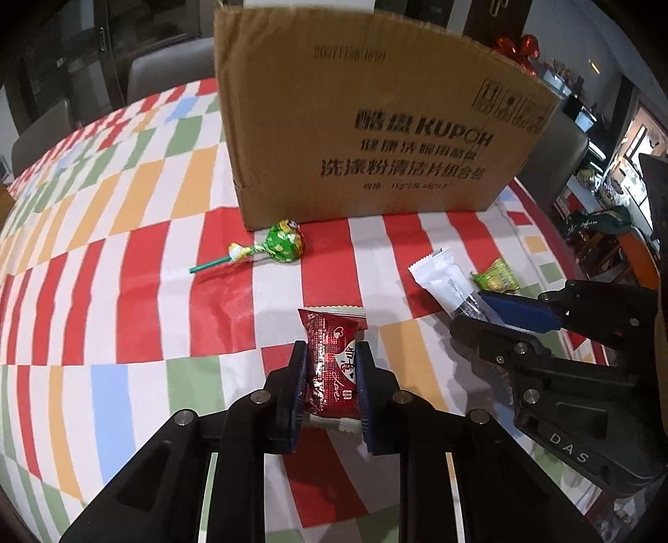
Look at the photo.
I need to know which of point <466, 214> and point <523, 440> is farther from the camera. Point <466, 214>
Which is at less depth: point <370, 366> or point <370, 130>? Point <370, 366>
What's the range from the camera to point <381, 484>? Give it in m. 0.108 meters
